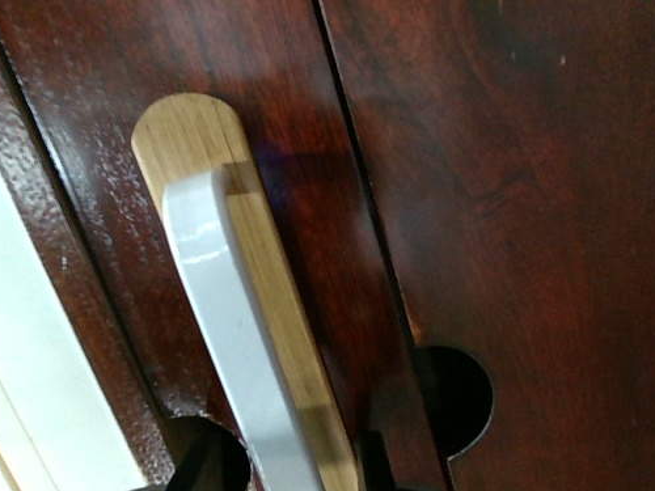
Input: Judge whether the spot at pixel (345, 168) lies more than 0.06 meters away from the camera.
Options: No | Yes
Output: Yes
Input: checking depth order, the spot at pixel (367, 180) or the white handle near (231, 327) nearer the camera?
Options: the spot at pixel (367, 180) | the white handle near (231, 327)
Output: the white handle near (231, 327)
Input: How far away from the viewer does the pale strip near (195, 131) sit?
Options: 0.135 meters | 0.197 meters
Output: 0.135 meters
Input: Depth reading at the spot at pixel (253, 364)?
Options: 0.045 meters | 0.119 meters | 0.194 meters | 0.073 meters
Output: 0.119 meters
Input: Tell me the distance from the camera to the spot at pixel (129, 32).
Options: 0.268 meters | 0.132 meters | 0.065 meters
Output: 0.132 meters
